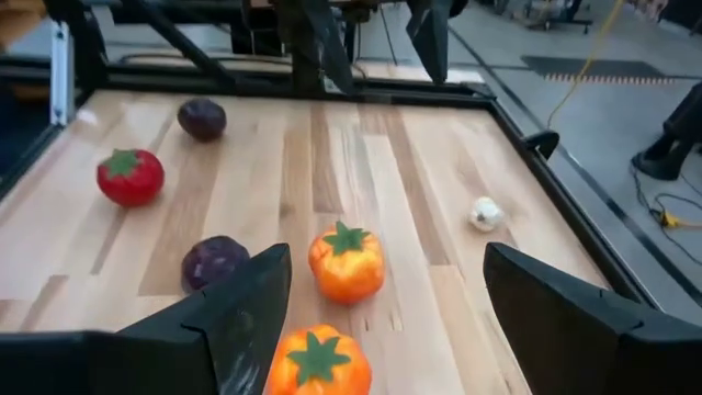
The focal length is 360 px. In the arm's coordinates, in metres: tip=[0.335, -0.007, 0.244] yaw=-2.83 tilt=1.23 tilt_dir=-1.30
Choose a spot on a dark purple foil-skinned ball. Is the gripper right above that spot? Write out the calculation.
Dark purple foil-skinned ball: at (217, 254)
Going straight down, the gripper lands: below the image
Offset right in the image ≈ -0.122 m
Offset up in the image ≈ 0.158 m
Image right, in the arm's axes = (cos(yaw), sin(yaw)) = (cos(-2.83), sin(-2.83)) = (-0.952, -0.307)
Image up, in the arm's axes = (-sin(yaw), cos(yaw)) = (0.307, -0.952)
Move = offset right × image right + offset up × image up = -0.122 × (-0.952, -0.307) + 0.158 × (0.307, -0.952) = (0.165, -0.113) m
Goal = tip + move = (0.335, -0.007) + (0.165, -0.113) = (0.500, -0.120) m
Length of the move = √(0.165² + (-0.113)²) = 0.200 m
Lined up (within 0.02 m)? 0.200 ≥ 0.02, so no
